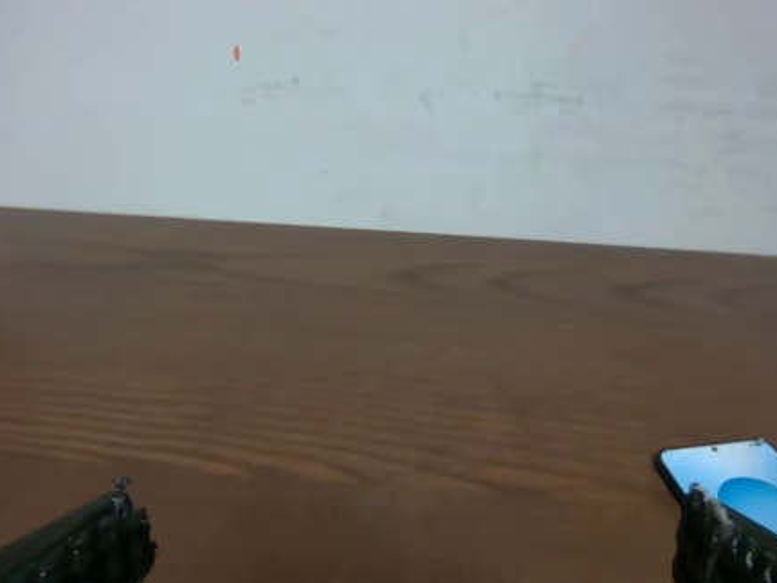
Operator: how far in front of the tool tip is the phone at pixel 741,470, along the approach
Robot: 0.186 m
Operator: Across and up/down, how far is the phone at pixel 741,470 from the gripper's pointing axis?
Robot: right by 0.180 m; down by 0.144 m
